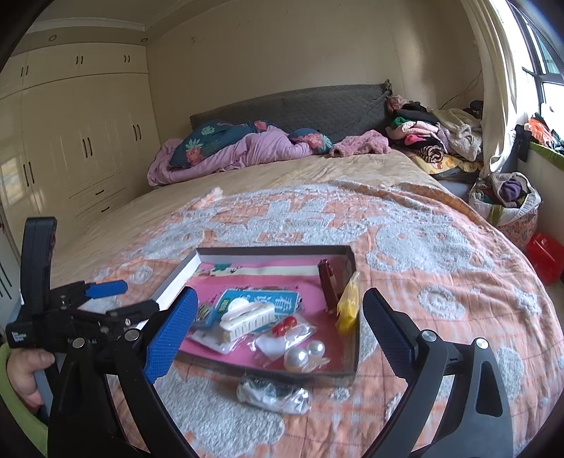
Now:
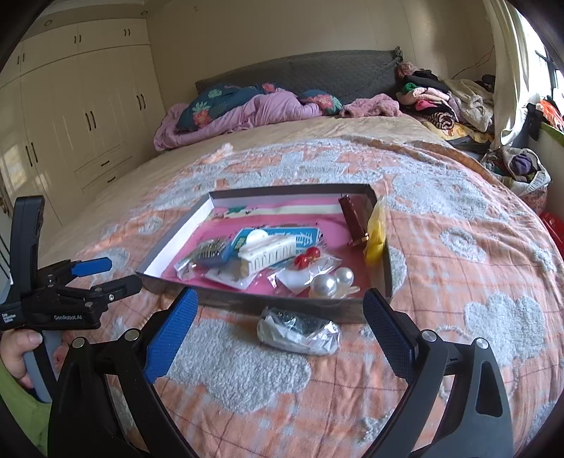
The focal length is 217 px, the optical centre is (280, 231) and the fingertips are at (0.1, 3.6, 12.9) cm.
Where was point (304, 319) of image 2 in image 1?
[278, 385]
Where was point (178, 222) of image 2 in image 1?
[167, 277]
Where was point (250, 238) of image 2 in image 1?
[232, 307]
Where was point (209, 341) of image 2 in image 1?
[196, 396]
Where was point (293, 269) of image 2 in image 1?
[271, 336]
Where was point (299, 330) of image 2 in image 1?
[273, 395]
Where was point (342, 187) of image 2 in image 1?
[323, 249]
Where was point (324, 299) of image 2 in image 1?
[295, 372]
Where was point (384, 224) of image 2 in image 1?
[354, 301]
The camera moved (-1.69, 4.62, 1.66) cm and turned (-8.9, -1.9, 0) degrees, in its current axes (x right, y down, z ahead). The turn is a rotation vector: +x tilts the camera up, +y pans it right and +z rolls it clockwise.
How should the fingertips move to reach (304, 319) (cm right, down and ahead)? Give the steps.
Match in image 1: (278, 385)
Lens distortion: too large to triangulate
Depth by eye ≈ 17.8 cm
Right of the camera ≈ 2.1 cm
Down from the camera ≈ 7.7 cm
Offset = (right, down, depth) − fingertips = (2.1, 7.7, 17.8) − (0.1, 3.6, 12.9) = (2.0, 4.1, 4.9) cm
Would closing now pinch that exact spot? no
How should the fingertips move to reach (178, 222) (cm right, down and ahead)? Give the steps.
Match in image 1: (167, 277)
Lens distortion: too large to triangulate
Depth by eye ≈ 33.1 cm
Right of the camera ≈ -16.8 cm
Down from the camera ≈ -1.5 cm
Offset = (right, down, depth) − fingertips = (-16.8, -1.5, 33.1) − (0.1, 3.6, 12.9) = (-16.9, -5.1, 20.2) cm
Would closing now pinch that exact spot? no
